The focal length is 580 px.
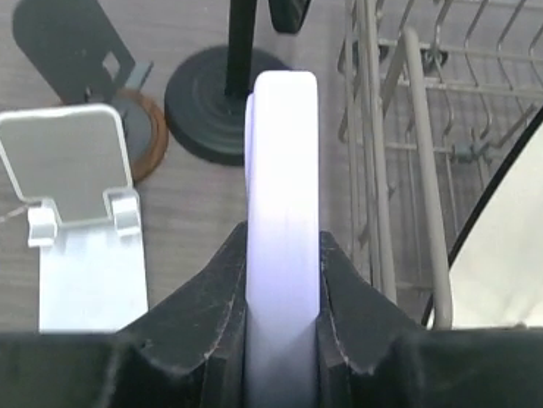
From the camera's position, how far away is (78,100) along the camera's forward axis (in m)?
0.352

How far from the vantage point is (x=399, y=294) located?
397mm

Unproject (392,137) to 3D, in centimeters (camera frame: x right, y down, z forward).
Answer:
(9.8, -5.4, 46.1)

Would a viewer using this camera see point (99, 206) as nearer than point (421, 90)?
No

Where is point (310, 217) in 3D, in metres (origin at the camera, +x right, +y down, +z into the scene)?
(0.007, 0.002, 0.097)

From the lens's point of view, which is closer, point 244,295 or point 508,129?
point 244,295

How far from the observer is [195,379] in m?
0.057

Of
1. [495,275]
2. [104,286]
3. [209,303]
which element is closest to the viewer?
[209,303]

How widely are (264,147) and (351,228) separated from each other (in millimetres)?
324

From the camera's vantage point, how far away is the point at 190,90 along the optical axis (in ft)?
1.448

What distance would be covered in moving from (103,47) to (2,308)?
0.579ft

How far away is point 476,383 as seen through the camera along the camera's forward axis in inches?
1.26

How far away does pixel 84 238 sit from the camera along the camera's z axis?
386 millimetres

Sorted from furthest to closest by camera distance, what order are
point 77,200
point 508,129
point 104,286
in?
point 508,129 → point 104,286 → point 77,200

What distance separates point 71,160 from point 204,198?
117mm

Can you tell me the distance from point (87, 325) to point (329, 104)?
24.9 cm

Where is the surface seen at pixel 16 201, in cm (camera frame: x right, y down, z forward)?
(-17.6, -0.2, 40.4)

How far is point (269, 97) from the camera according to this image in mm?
106

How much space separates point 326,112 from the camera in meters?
0.466

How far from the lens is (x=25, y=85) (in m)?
0.449

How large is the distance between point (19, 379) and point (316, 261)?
6.5 cm

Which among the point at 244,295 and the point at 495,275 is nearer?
the point at 244,295

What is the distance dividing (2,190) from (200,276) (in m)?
0.347
